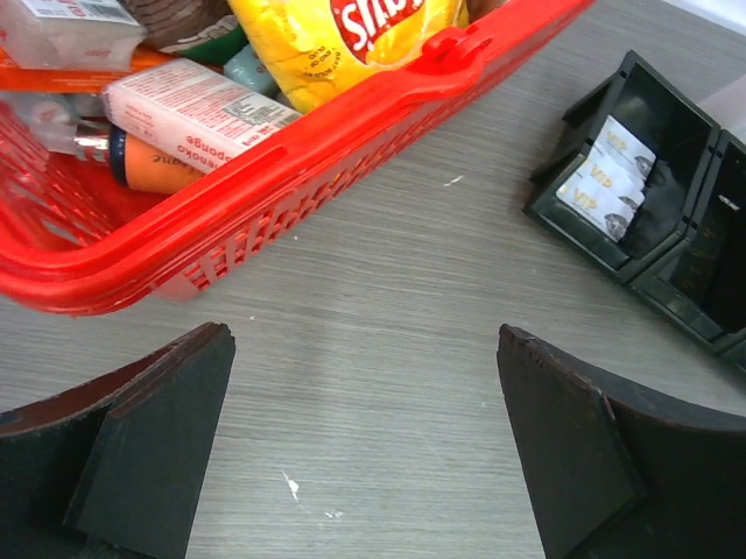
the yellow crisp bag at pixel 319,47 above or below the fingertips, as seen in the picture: above
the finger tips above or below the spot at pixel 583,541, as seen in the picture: above
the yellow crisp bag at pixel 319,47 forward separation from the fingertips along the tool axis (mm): 185
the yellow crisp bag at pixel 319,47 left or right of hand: left
